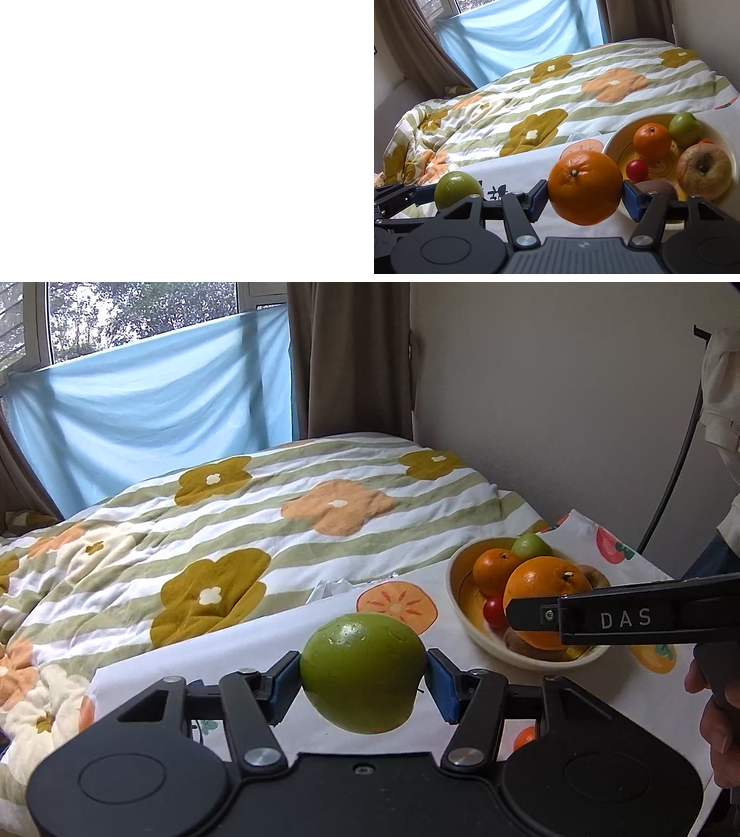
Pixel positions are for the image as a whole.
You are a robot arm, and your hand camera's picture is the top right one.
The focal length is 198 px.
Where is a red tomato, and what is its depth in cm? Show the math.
Position in the image: (636, 170)
Endpoints: (626, 174), (648, 168)
Size in the image = √((648 - 626)² + (174 - 168)²) = 23 px
Real size ≈ 3.1 cm
Depth = focal length × real size / size in the image = 198 × 3.1 / 23 = 26.7 cm
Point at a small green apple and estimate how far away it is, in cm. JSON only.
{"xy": [685, 129], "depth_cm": 26.1}
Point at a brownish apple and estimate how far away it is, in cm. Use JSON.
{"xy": [704, 169], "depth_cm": 19.1}
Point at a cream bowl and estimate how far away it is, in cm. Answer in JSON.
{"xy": [613, 140], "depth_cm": 30.3}
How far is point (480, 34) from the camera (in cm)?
126.8
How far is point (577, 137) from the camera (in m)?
0.514
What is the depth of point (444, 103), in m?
1.213
